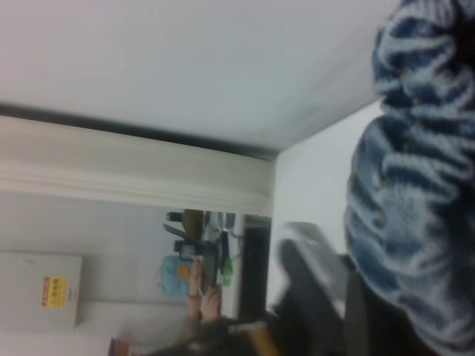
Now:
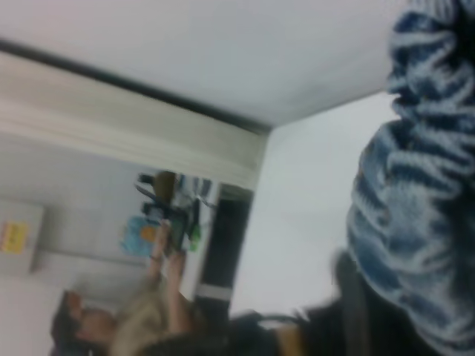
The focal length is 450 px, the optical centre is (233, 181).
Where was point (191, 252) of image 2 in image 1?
[226, 287]
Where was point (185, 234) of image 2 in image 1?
[218, 269]
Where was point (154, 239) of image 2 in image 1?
[190, 276]
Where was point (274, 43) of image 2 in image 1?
[257, 71]
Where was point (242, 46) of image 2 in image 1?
[227, 79]
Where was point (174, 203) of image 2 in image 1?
[204, 238]
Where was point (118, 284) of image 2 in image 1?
[162, 326]
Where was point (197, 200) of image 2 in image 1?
[224, 233]
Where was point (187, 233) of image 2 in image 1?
[219, 268]
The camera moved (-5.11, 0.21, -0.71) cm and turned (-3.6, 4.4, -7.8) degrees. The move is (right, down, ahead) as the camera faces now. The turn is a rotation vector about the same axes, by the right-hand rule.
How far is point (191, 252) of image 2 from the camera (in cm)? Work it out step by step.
Same point in image 1: (226, 287)
Lens distortion: small
Corrected for the turn = (226, 287) rotated by (3.6, -4.4, 7.8) degrees = (179, 254)
Shift in x = 179 - 191 = -12 px
Pixels from centre = 179 - 233 = -54 px
Depth = (focal length * move right - pixels from centre * move ahead) / shift = (450 * (-5.11) - (-54) * (-0.71)) / (-12) = (-2299.5 - 38.34) / (-12) = -2337.84 / (-12) = 194.8 cm
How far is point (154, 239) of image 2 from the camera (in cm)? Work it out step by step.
Same point in image 1: (190, 276)
Lens distortion: small
Corrected for the turn = (190, 276) rotated by (3.6, -4.4, 7.8) degrees = (145, 239)
Shift in x = 145 - 154 = -9 px, too small to triangulate
Depth by eye: about 265.7 cm
